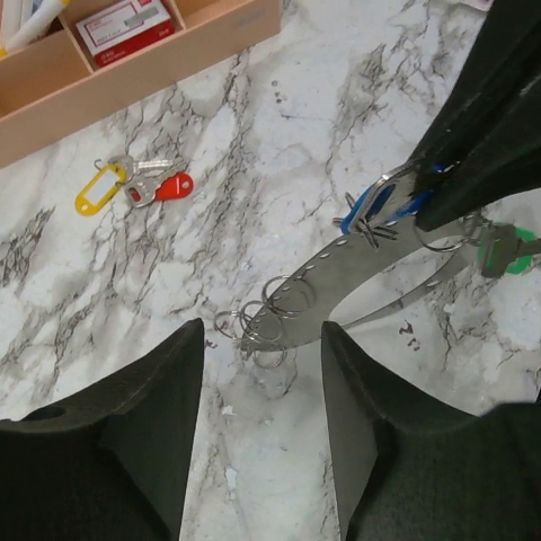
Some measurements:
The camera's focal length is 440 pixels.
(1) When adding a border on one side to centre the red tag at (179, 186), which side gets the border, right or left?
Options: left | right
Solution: left
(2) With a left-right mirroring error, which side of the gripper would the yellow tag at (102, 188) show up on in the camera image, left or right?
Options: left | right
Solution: right
